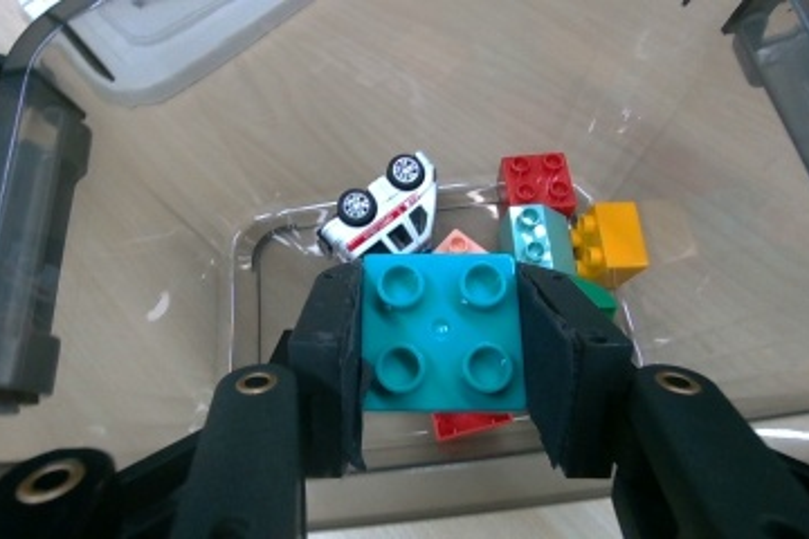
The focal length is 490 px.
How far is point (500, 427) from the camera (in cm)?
20.0
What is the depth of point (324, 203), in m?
0.268
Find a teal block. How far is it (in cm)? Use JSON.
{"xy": [441, 351], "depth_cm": 9.1}
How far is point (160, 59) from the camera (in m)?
0.308
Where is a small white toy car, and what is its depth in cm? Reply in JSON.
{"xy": [383, 223], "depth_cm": 21.5}
